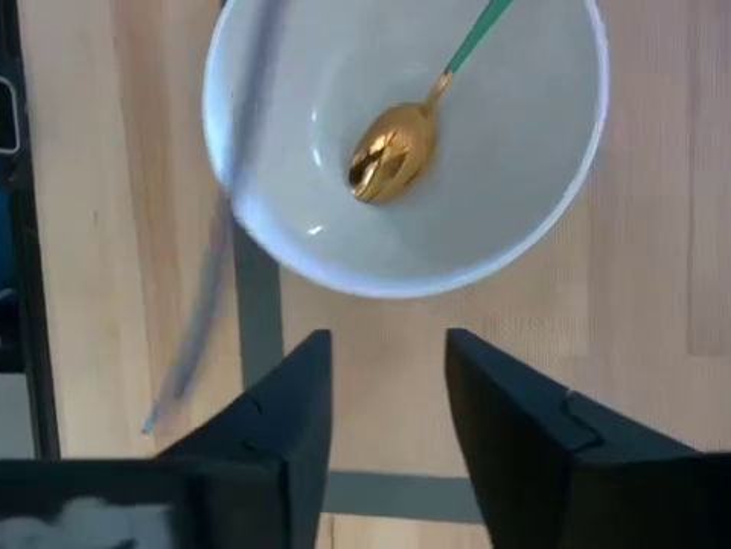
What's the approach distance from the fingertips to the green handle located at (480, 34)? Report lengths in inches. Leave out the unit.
4.6

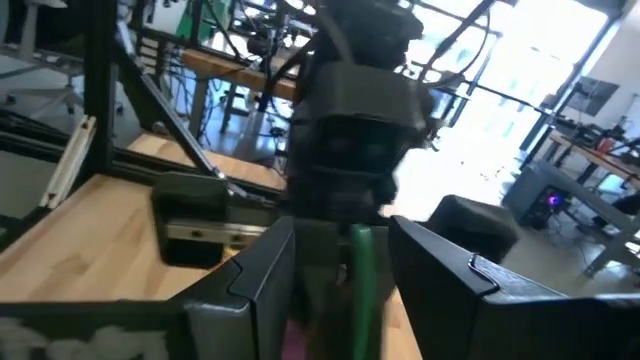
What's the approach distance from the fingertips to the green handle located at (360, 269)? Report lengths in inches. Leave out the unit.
0.6

